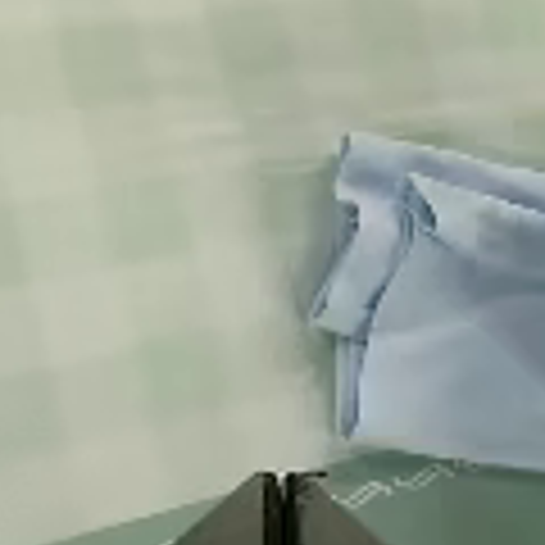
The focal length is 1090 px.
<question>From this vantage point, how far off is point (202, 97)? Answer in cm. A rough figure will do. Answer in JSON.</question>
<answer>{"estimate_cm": 55}</answer>
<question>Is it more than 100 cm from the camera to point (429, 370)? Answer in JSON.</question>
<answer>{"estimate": false}</answer>
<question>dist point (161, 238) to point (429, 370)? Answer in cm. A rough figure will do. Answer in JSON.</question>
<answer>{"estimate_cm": 15}</answer>
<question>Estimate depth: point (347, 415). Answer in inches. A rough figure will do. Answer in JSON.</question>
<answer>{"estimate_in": 21}</answer>
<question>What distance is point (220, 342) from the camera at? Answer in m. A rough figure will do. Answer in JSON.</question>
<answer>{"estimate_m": 0.52}</answer>
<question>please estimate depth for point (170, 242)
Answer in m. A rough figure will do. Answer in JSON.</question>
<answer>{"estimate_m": 0.52}</answer>
